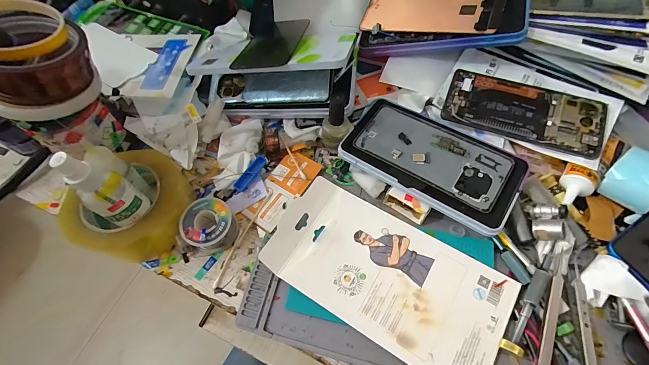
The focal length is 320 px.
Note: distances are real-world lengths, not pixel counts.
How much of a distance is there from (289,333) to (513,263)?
228 mm

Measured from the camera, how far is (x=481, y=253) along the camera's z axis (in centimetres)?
32.7

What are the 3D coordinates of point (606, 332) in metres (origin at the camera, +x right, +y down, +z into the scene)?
(0.258, 0.137, 0.292)

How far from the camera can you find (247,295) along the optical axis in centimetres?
32.4

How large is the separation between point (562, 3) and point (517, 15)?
0.101 meters

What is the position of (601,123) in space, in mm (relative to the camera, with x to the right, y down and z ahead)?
(296, -63, 342)

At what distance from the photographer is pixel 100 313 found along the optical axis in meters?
1.044

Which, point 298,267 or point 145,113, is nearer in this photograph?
point 298,267

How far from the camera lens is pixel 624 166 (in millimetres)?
311

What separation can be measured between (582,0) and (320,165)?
370 mm

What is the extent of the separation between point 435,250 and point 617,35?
29.6 centimetres

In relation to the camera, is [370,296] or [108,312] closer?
[370,296]

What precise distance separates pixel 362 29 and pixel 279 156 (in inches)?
7.74

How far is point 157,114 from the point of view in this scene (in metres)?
0.401

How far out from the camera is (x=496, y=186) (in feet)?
1.082

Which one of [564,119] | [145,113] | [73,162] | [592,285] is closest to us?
[73,162]

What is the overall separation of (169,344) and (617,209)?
1.195 metres

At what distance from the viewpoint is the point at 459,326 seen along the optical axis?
11.55 inches

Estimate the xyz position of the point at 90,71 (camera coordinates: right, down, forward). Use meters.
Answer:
(-0.256, -0.122, 0.349)

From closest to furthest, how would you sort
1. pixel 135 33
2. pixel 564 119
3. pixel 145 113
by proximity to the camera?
pixel 564 119
pixel 145 113
pixel 135 33

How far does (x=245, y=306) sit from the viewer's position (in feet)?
1.050

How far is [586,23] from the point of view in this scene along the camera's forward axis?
344mm
